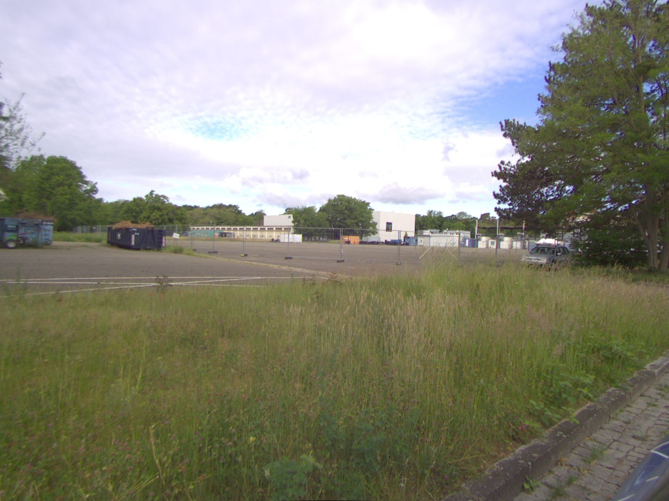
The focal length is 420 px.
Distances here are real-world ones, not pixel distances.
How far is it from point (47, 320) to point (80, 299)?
1.58 meters

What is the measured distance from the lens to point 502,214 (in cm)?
3026

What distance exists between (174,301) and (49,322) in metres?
1.54

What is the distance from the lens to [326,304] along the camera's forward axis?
6.48 meters

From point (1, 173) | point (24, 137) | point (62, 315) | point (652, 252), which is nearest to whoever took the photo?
point (62, 315)

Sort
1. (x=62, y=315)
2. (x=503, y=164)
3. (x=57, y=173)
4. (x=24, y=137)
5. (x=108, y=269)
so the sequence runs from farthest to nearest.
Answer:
(x=57, y=173) → (x=503, y=164) → (x=24, y=137) → (x=108, y=269) → (x=62, y=315)

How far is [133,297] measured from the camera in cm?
622

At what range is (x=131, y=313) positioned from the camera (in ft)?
17.5

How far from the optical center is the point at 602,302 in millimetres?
6509

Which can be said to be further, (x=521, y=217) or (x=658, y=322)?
(x=521, y=217)

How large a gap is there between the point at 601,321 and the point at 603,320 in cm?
7

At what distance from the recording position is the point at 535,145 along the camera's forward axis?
1058 inches

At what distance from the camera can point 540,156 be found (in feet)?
79.3

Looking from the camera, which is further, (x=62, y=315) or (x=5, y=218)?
(x=5, y=218)

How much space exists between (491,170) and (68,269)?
26428 mm

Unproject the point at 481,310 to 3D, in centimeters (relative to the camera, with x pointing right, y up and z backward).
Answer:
(219, -87, -624)

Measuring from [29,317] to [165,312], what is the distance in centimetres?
146

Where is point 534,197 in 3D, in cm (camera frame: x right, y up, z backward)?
(1343, 341, -2796)

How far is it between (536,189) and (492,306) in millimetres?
24796

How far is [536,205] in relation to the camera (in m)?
28.4

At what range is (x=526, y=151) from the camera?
23632 millimetres

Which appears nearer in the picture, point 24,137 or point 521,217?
point 24,137

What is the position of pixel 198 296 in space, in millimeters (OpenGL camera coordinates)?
(-2060, -671, -6252)
